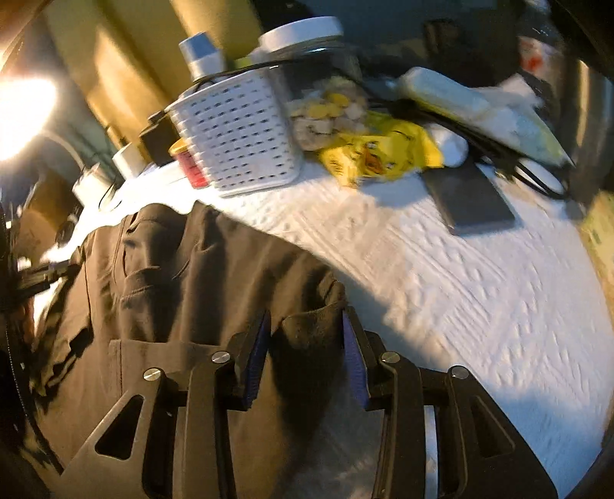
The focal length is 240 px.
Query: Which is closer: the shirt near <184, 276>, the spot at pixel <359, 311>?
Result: The spot at pixel <359, 311>
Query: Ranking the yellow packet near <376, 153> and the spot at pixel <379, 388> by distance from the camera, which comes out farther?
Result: The yellow packet near <376, 153>
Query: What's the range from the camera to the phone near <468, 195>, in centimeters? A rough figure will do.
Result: 15 cm
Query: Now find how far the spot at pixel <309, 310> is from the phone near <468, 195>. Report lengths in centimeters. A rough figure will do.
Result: 15 cm
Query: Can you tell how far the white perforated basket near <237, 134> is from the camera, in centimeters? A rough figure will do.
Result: 18 cm
